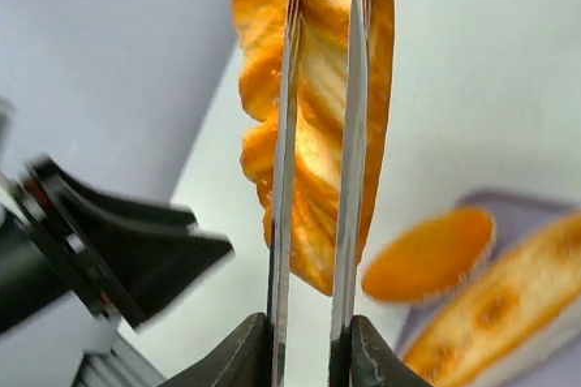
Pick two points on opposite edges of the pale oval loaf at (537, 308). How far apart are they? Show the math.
True span ~ 7.0 cm
Endpoints: (496, 262), (566, 341)
Span in pixels = sqrt((566 - 496)**2 + (341 - 262)**2) = 106 px
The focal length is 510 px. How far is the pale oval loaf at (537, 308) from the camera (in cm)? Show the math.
Distance from the camera = focal length * true span / span in pixels = 510 * 7.0 / 106 = 33.7 cm
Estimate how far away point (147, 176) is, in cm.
77.0
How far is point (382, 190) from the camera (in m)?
0.508
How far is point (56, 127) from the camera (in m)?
0.670
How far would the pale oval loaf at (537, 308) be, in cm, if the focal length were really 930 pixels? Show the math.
Distance from the camera = focal length * true span / span in pixels = 930 * 7.0 / 106 = 61.4 cm
